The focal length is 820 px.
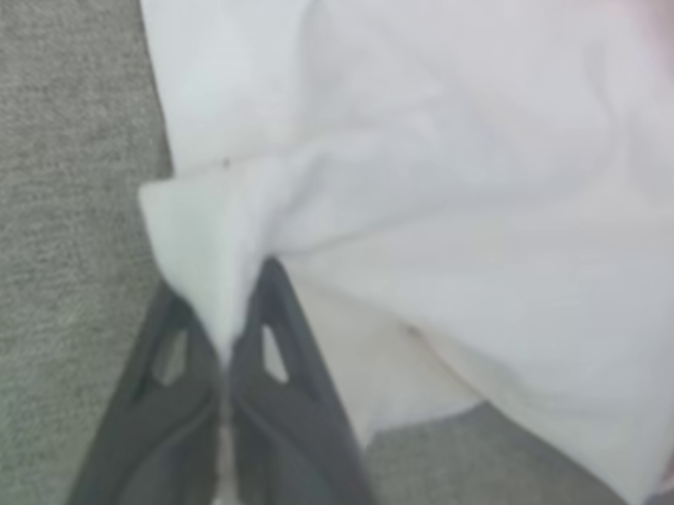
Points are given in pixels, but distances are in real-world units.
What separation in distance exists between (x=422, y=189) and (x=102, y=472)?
0.08 metres

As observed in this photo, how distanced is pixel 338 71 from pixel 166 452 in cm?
8.5

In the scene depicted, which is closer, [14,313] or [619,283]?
[14,313]

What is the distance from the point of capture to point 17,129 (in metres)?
0.13

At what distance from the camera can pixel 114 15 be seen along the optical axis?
0.435ft

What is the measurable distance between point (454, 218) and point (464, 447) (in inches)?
1.72

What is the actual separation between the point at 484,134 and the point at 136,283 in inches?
2.56

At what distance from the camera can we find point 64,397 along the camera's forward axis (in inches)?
4.99

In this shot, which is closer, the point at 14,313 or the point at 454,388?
the point at 14,313

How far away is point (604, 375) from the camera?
0.475 feet

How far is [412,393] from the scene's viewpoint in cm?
14.5

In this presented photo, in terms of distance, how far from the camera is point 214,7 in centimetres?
13.8

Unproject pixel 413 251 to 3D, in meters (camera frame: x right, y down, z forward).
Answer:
(0.013, 0.000, 0.138)

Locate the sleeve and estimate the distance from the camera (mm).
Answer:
(460, 79), 145 mm

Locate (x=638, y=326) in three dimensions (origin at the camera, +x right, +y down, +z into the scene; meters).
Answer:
(0.052, 0.013, 0.148)

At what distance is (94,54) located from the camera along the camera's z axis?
13.1cm

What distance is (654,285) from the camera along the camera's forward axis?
0.15 metres

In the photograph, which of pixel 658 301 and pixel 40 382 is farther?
pixel 658 301
